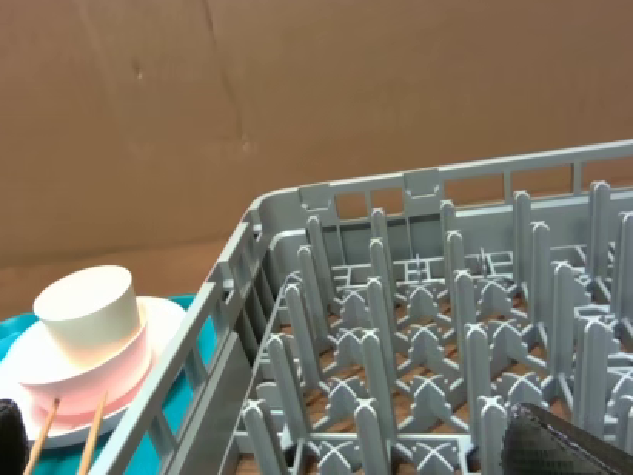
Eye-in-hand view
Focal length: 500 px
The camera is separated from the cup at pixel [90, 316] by 342 millimeters.
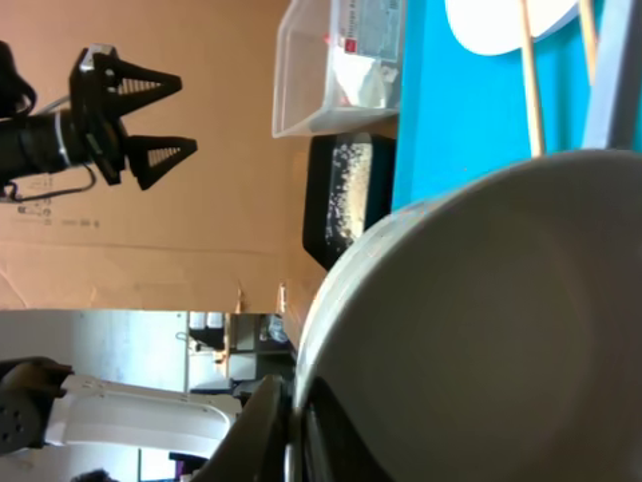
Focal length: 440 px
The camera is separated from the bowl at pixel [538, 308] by 138 millimeters.
